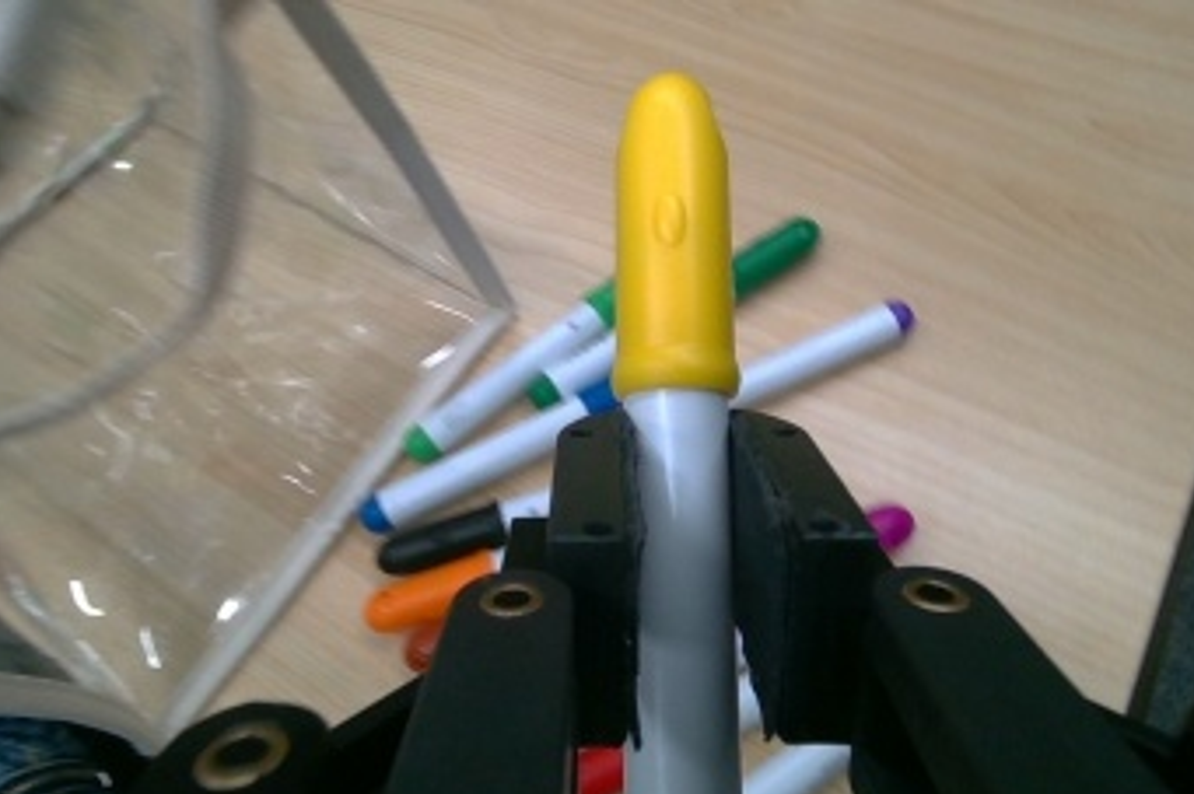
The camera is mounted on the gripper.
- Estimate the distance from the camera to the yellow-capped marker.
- 11.8 cm
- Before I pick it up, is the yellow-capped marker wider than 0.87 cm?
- Yes
